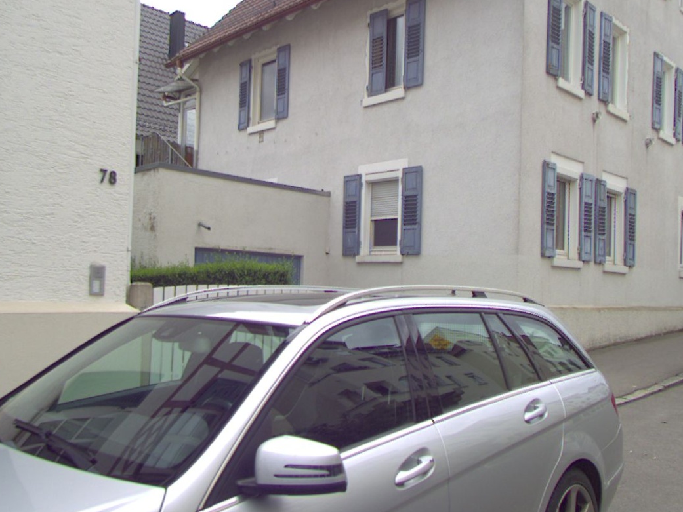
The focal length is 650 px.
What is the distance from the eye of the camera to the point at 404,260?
11940 mm

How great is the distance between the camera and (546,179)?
434 inches

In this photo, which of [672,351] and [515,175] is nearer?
[515,175]

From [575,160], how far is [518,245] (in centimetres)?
240

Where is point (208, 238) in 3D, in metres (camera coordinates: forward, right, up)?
(10.98, -2.29, 0.29)

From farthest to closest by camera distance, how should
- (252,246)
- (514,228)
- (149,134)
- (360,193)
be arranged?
(149,134) > (360,193) > (252,246) > (514,228)

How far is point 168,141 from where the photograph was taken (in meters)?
17.5

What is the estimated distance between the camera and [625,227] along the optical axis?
1356 cm

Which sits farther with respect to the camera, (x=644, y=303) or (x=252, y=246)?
(x=644, y=303)

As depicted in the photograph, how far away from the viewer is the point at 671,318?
14810mm

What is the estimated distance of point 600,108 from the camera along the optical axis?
12432mm

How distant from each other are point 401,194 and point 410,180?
344 millimetres

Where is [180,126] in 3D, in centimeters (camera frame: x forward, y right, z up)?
(1798, -457, 352)

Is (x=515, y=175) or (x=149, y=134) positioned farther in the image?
(x=149, y=134)

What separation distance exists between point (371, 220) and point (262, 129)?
390 centimetres

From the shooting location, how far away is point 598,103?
12.5 metres

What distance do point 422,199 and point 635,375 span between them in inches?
168

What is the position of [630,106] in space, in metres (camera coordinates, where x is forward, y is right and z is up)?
(13.66, 5.70, 2.85)

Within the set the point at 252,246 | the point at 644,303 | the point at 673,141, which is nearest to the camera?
the point at 252,246

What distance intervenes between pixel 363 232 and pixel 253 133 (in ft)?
13.6

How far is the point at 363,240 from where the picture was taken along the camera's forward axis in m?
12.7

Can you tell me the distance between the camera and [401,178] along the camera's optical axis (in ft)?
39.6

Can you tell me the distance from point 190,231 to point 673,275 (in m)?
10.9
